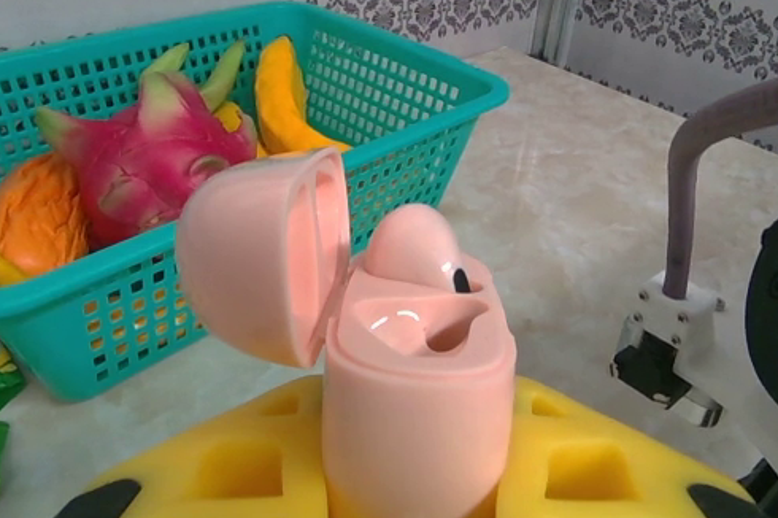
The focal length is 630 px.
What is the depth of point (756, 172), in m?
0.570
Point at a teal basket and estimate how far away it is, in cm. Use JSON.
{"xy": [94, 321], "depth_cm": 28.0}
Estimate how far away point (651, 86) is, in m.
0.770
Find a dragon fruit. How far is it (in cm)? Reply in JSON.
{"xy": [140, 159], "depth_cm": 34.6}
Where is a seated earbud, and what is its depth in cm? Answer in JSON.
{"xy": [412, 247], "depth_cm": 8.4}
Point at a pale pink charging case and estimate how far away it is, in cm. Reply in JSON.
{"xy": [292, 274], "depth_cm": 6.8}
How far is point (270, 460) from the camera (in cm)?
6.9
